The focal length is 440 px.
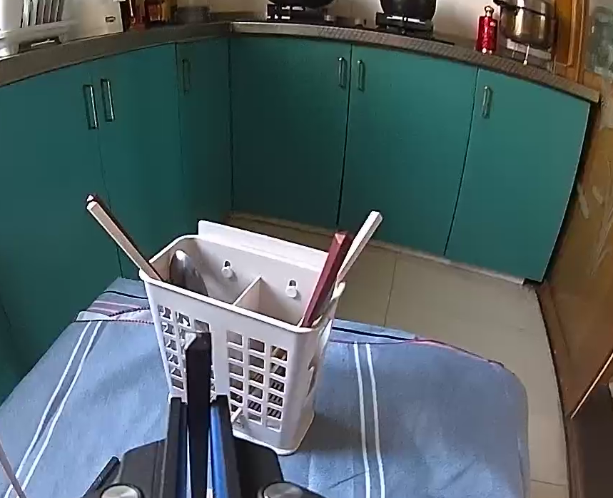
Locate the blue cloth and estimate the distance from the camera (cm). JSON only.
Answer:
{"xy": [434, 407], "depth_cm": 41.5}

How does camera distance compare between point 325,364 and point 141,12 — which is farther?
point 141,12

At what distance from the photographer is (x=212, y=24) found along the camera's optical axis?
125.9cm

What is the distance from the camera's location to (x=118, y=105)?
2.977 feet

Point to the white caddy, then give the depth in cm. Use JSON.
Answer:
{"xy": [243, 351], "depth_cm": 31.0}

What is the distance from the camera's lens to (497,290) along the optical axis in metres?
1.54

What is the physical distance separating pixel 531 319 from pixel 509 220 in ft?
1.16

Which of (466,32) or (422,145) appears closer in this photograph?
(422,145)

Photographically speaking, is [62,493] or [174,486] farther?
[62,493]

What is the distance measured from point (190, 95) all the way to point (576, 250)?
52.67 inches

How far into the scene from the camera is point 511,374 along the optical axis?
0.48 meters

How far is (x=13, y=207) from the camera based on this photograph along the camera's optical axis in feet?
2.14

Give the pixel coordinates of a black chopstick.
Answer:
[197,465]

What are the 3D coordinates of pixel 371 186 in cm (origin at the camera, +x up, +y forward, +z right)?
(22.4, 156.3, 23.8)

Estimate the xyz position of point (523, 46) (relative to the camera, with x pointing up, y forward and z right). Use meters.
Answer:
(0.830, 1.507, 0.931)

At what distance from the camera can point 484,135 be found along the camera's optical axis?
1.36 m

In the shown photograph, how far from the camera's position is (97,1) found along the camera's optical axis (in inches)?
33.67

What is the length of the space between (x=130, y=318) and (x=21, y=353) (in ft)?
1.46

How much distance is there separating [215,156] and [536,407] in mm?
1303

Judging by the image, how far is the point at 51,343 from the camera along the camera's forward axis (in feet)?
2.66
